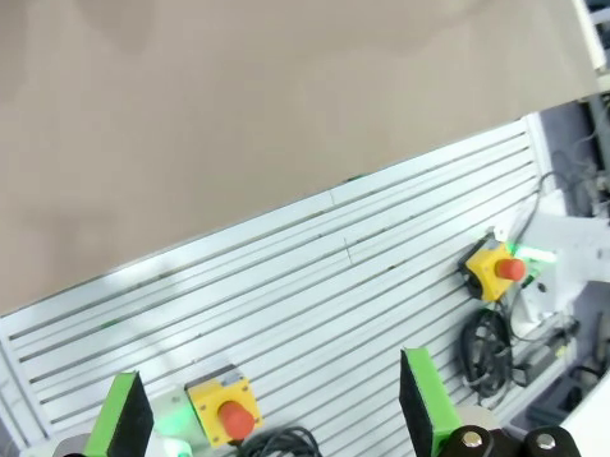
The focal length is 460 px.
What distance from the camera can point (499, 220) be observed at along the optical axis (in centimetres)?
81.9

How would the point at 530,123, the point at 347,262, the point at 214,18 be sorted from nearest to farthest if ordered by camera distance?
the point at 214,18 < the point at 347,262 < the point at 530,123

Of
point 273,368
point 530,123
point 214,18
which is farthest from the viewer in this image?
point 530,123

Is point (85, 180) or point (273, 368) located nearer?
point (85, 180)

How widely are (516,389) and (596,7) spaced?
7.594 ft

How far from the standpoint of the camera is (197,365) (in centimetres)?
58.2

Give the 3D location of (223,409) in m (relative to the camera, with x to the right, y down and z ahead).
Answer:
(-0.096, 0.217, 0.523)

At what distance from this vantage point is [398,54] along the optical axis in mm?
538

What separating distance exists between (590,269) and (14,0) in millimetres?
891

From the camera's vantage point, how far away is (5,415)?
0.47m

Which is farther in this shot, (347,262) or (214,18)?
(347,262)

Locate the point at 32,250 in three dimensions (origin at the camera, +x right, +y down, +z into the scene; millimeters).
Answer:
(-243, 19, 367)

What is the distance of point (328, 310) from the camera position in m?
0.67

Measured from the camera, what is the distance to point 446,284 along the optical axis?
0.77 meters

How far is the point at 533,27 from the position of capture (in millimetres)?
670

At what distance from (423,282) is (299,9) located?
468 mm

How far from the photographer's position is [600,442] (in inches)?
36.11

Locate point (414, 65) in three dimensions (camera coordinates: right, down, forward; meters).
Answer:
(0.140, -0.204, 0.550)

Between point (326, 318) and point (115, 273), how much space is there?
30.4 centimetres

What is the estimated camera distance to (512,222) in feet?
2.74

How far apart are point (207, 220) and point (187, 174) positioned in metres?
0.05

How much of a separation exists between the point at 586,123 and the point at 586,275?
1.95 metres

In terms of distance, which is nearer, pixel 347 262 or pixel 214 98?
pixel 214 98
